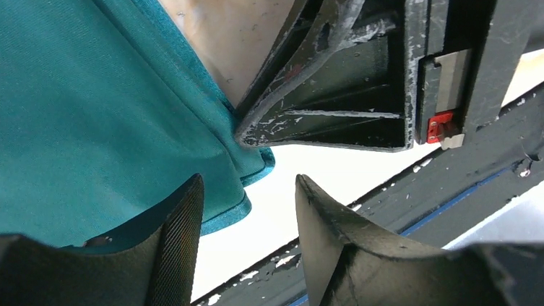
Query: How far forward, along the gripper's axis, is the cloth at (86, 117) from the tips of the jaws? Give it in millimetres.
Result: Around 19 millimetres forward.
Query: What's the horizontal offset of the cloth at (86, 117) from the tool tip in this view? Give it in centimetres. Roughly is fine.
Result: Maybe 8 centimetres left.
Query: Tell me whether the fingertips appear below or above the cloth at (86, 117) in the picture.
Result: The fingertips appear below the cloth at (86, 117) in the picture.
